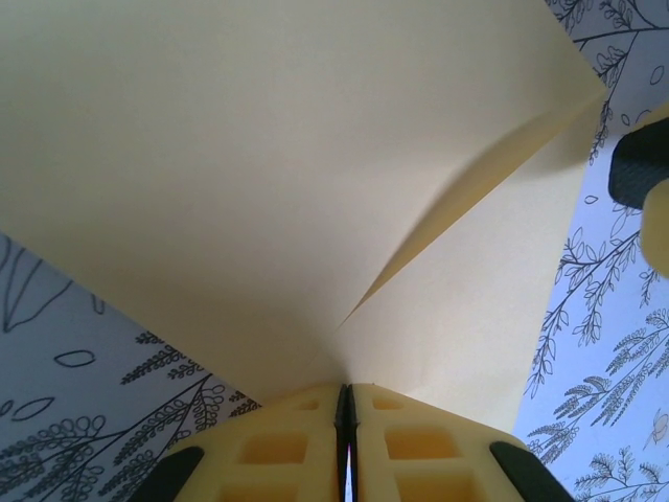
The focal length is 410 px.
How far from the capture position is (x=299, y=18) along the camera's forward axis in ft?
0.23

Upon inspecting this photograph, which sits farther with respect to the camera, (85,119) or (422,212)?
(422,212)

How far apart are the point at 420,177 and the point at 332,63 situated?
0.098 feet

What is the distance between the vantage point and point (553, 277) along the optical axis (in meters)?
0.12

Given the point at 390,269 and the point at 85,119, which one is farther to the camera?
the point at 390,269

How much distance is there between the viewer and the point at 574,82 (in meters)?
0.10

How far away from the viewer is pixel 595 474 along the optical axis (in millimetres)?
159

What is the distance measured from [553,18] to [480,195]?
0.04 meters

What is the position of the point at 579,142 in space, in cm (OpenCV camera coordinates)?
(6.4, -2.9, 10.7)

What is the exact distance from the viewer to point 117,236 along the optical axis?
66 millimetres

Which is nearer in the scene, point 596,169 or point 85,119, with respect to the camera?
point 85,119

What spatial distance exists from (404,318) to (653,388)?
0.14 meters

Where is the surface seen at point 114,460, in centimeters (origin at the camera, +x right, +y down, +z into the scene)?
(-4.1, 3.9, 7.4)

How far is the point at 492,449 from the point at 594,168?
0.09 meters

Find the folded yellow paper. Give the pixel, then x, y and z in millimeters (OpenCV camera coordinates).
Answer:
(261, 188), at (-14, -11, 74)

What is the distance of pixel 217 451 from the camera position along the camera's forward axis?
0.06 meters

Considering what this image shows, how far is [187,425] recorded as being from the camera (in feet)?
0.26

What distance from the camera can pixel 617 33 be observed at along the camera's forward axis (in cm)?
10.4
